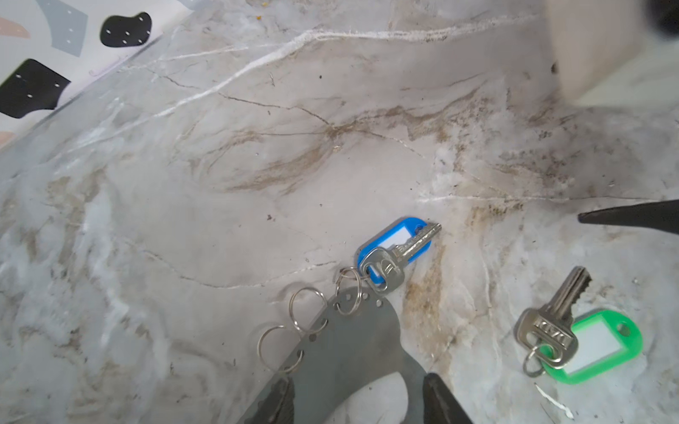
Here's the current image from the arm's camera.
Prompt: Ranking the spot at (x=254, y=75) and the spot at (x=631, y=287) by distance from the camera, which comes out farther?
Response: spot at (x=254, y=75)

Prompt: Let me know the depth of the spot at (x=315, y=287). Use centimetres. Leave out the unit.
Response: 16.8

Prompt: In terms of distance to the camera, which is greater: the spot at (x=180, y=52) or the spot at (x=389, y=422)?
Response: spot at (x=180, y=52)

